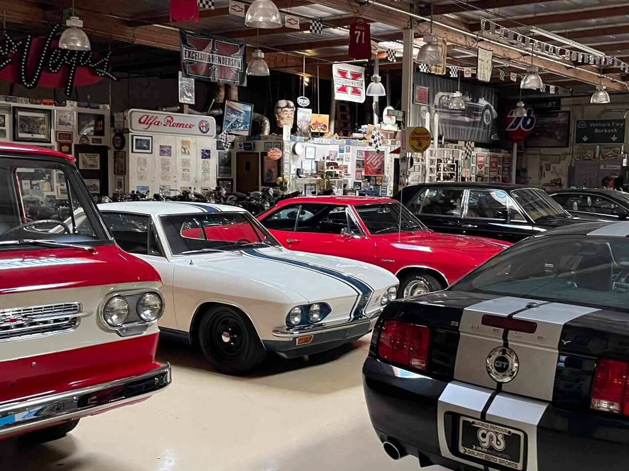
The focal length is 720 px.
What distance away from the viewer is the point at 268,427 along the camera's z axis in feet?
14.3

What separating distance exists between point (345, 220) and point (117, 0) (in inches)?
284

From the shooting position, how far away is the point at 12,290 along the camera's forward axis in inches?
123

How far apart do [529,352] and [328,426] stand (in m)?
2.00

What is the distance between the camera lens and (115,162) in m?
12.8

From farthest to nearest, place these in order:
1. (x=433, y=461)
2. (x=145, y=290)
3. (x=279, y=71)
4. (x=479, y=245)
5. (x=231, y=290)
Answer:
(x=279, y=71), (x=479, y=245), (x=231, y=290), (x=145, y=290), (x=433, y=461)

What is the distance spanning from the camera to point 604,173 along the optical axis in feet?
73.2

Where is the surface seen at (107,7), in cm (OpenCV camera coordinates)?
(-361, -400, 1316)

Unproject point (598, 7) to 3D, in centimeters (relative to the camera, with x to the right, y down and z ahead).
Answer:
(485, -390, 1204)

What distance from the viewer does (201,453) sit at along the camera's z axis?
3.98m

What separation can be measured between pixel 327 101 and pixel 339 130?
334cm

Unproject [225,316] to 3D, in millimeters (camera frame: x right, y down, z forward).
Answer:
(-655, 606, 5477)

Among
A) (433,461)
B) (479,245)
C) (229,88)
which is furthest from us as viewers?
(229,88)

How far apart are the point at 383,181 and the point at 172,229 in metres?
10.9

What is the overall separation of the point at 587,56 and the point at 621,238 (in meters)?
14.2

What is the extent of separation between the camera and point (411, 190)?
9.55 m

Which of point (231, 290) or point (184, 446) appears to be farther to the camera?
point (231, 290)

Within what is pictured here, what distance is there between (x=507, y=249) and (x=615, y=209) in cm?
761

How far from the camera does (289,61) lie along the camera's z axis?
18.0 meters

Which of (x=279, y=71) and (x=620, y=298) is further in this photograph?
(x=279, y=71)

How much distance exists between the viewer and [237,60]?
12.8 meters

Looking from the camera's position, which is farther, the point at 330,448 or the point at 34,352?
the point at 330,448

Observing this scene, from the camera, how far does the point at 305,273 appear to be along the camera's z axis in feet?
18.2
